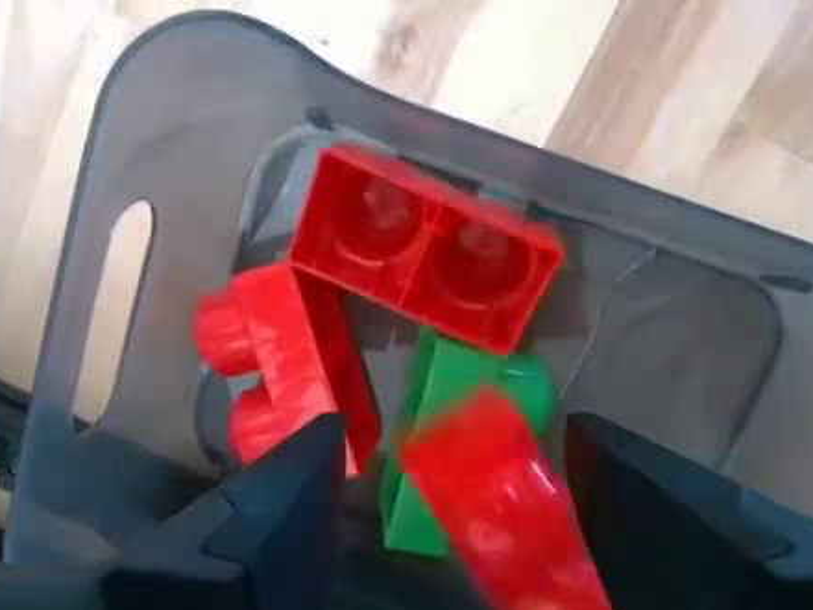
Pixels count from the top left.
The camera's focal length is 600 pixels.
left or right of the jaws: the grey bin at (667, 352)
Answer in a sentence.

To grasp the grey bin at (667, 352), the jaws have to slide right.

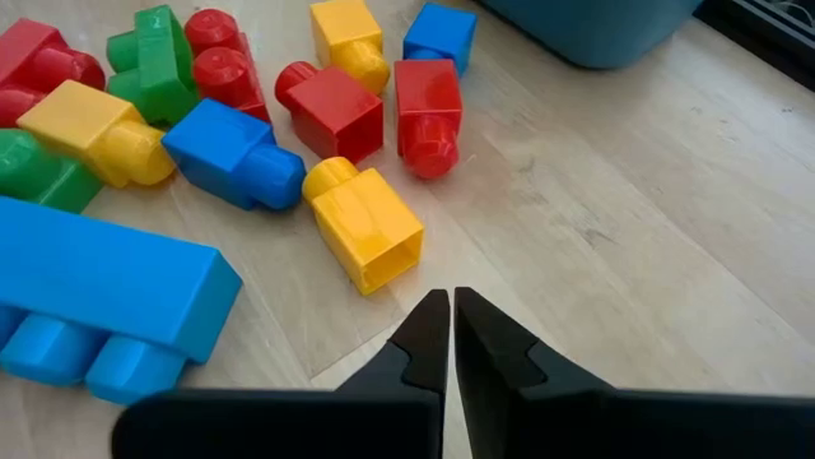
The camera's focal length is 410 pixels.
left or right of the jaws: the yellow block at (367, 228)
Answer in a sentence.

To grasp the yellow block at (367, 228), the jaws have to slide left.

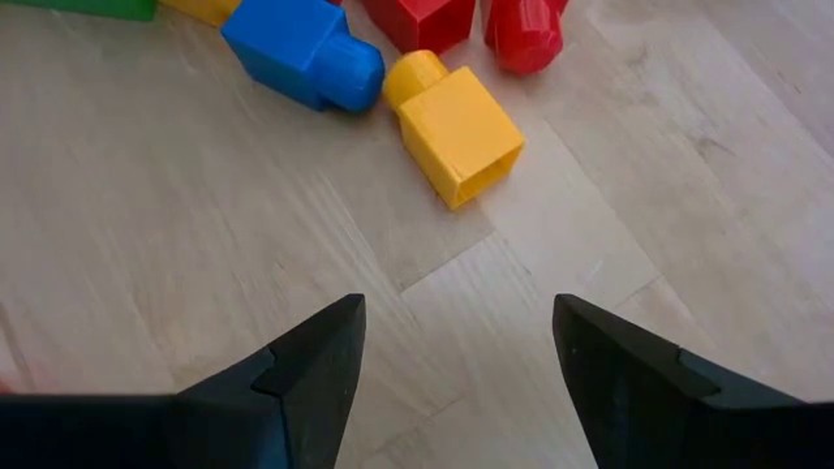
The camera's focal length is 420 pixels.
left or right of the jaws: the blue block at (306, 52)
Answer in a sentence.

To grasp the blue block at (306, 52), the jaws have to slide left.

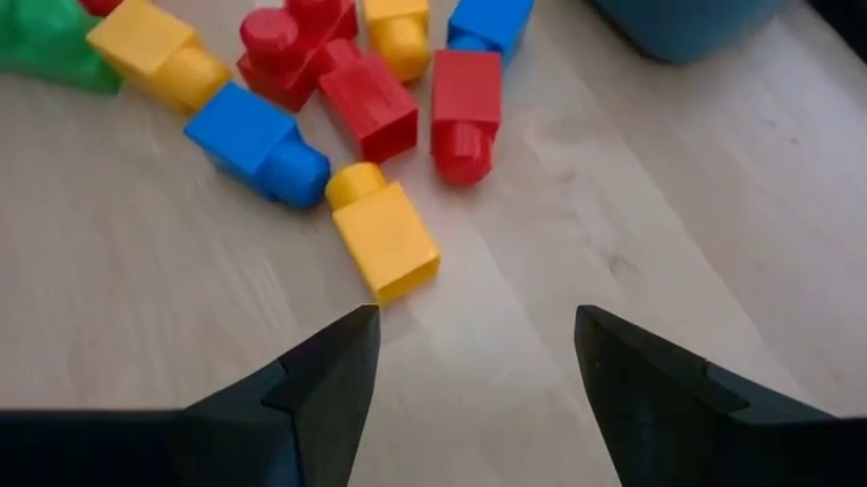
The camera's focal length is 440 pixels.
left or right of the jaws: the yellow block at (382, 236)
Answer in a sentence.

To grasp the yellow block at (382, 236), the jaws have to slide left.

